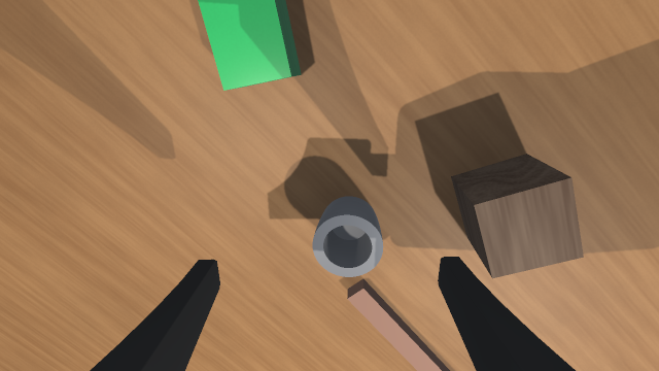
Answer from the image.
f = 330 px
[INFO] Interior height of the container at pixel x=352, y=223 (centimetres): 2
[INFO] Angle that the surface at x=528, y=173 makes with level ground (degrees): 90
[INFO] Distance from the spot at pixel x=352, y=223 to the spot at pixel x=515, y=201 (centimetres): 6
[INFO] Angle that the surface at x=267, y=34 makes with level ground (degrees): 0
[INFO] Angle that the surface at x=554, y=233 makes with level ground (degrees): 0
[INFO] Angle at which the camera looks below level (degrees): 69
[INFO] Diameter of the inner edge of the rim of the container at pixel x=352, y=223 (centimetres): 2
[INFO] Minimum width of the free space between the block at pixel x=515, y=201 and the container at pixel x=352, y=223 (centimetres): 4
